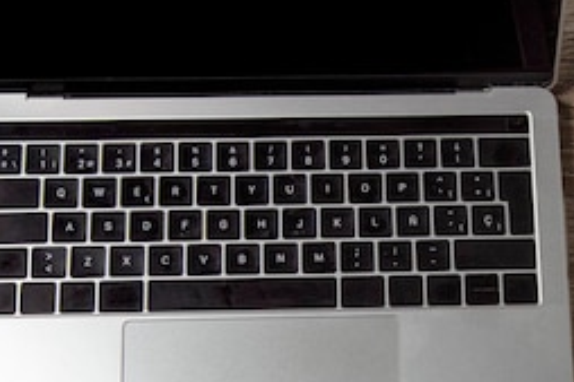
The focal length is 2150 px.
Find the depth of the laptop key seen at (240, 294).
Looks like 106.2 cm.
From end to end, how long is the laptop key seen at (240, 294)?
around 9.1 cm
